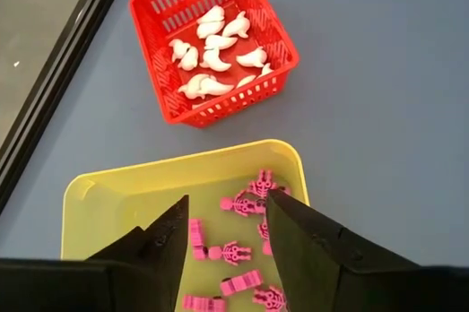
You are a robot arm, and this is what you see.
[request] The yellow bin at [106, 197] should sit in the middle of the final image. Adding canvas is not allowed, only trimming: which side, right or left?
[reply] Right.
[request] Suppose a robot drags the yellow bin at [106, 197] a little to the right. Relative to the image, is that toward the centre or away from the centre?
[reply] Toward the centre.
